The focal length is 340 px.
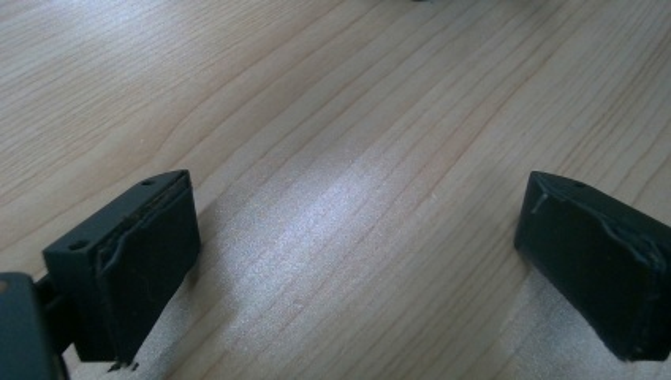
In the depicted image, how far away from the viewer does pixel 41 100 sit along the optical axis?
11.7cm

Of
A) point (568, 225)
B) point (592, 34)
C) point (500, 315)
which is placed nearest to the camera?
point (568, 225)

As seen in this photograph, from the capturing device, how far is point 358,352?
0.089 meters

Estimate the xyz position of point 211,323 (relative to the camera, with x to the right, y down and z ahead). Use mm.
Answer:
(-33, 35, 91)

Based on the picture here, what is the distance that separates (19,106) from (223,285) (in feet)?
0.314

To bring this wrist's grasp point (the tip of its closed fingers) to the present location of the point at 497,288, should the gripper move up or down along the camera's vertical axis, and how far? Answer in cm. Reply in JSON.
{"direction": "down", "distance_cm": 2.6}

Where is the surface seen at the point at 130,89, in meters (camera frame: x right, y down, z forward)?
(-0.072, -0.035, 0.119)

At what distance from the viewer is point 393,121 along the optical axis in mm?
117

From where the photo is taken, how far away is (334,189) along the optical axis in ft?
0.350

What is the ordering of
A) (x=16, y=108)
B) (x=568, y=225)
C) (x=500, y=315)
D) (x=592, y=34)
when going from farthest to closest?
(x=592, y=34), (x=16, y=108), (x=500, y=315), (x=568, y=225)

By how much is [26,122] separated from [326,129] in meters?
0.100

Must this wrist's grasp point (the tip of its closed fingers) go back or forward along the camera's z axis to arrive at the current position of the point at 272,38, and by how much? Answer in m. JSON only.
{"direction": "forward", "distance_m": 0.018}

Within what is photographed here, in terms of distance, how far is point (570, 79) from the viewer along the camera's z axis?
0.126 meters

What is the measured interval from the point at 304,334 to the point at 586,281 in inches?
2.60

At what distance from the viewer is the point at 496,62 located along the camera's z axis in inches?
5.05

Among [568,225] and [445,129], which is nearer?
[568,225]

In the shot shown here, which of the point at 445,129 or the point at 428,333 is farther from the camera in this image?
the point at 445,129

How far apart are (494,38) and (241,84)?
98mm

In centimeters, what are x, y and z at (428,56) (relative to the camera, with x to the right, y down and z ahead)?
(3.5, -5.0, 12.9)

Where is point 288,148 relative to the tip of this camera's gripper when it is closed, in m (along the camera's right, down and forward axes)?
(-0.025, -0.016, 0.000)

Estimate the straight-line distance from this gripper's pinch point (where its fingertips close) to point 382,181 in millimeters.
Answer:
8

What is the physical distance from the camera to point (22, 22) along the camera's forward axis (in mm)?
130

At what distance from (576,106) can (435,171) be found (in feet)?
0.197

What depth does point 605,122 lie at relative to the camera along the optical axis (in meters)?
0.119

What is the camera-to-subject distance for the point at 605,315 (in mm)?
66

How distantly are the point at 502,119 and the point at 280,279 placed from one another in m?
0.091

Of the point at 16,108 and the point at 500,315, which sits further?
the point at 16,108
